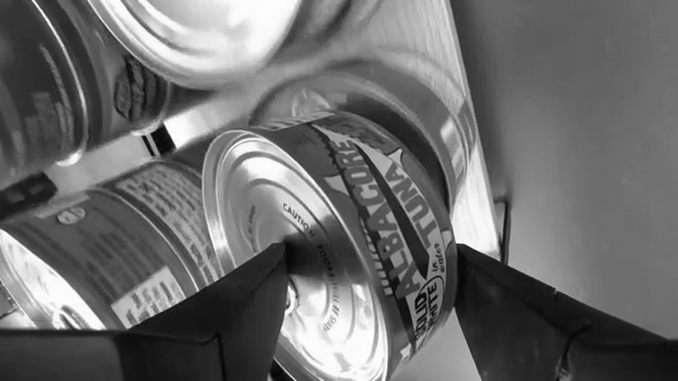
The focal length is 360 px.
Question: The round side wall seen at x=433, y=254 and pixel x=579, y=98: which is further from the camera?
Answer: pixel x=579, y=98

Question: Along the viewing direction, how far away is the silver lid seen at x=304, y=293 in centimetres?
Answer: ~10.3 centimetres

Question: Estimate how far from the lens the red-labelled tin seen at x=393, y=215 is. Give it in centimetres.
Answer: ~8.7 centimetres

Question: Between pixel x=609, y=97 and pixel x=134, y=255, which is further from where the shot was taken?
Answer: pixel x=609, y=97

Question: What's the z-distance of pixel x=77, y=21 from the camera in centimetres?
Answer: ~13.2 centimetres

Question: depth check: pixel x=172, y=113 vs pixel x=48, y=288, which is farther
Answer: pixel x=172, y=113

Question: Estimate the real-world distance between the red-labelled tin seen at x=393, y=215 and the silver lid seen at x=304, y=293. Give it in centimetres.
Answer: ~3.7 centimetres

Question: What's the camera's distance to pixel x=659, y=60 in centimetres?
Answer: ~16.1 centimetres

